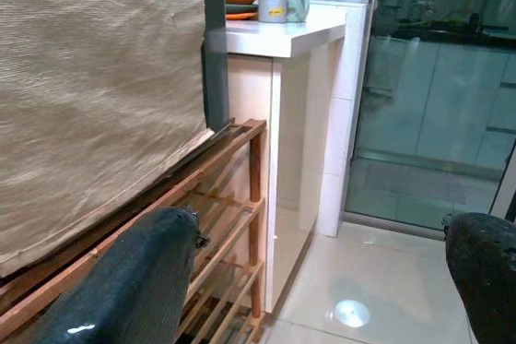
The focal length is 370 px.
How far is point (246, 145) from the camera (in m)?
0.752
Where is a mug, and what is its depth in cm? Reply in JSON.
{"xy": [271, 0], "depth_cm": 95.9}
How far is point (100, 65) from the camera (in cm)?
34.5
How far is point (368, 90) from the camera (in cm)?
124.3
